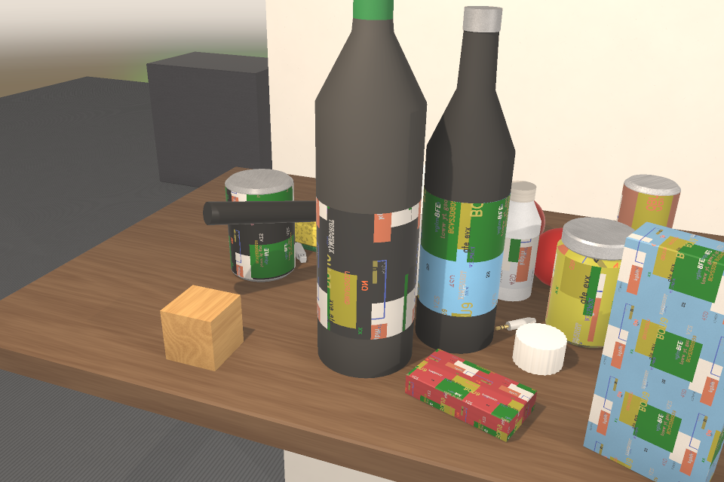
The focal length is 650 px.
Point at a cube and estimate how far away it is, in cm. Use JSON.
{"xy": [202, 327], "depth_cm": 56.0}
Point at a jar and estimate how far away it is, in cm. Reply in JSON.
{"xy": [586, 279], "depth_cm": 58.9}
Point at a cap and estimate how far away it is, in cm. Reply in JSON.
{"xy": [539, 349], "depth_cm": 57.0}
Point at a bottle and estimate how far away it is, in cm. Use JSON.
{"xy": [466, 200], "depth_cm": 54.5}
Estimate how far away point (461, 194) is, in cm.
54.3
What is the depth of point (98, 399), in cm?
190.7
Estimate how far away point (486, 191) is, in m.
0.542
